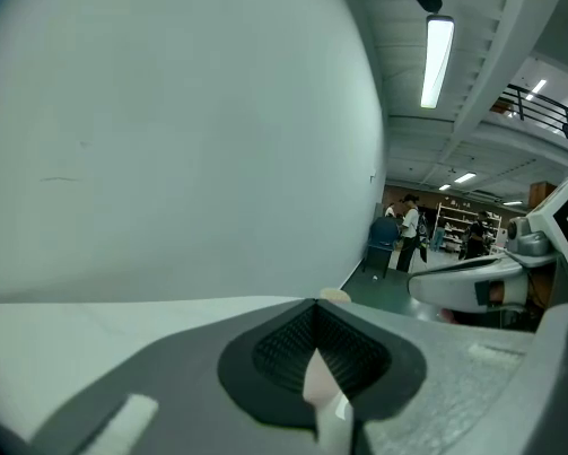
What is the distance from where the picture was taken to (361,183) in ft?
4.43

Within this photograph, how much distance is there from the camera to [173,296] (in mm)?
317

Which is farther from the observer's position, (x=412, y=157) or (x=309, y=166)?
(x=412, y=157)

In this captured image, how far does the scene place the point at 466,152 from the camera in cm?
193.3

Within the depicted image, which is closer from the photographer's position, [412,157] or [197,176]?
[197,176]

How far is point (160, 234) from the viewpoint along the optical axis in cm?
28.1

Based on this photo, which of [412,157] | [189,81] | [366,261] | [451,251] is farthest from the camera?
[451,251]

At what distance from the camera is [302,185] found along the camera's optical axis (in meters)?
0.62

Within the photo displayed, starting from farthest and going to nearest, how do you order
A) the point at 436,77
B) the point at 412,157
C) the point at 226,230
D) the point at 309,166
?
1. the point at 412,157
2. the point at 436,77
3. the point at 309,166
4. the point at 226,230

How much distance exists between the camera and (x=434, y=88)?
867 mm

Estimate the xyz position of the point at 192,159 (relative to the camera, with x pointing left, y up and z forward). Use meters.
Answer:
(0.173, 0.122, 0.293)

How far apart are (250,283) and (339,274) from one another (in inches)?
42.03

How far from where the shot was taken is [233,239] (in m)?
0.42

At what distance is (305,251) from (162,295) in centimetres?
57.0

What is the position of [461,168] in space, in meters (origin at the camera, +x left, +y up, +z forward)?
(-3.664, 1.195, 2.299)

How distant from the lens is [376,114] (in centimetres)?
135.8

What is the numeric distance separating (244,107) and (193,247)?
0.32 m

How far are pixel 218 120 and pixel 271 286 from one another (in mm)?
524

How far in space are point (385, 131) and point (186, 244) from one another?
2.70 meters

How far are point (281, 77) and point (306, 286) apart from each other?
2.915 feet

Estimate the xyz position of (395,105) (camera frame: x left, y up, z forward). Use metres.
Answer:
(-1.484, 1.683, 1.690)

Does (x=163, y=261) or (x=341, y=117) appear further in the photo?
(x=341, y=117)

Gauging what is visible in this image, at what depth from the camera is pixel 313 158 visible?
0.63 m
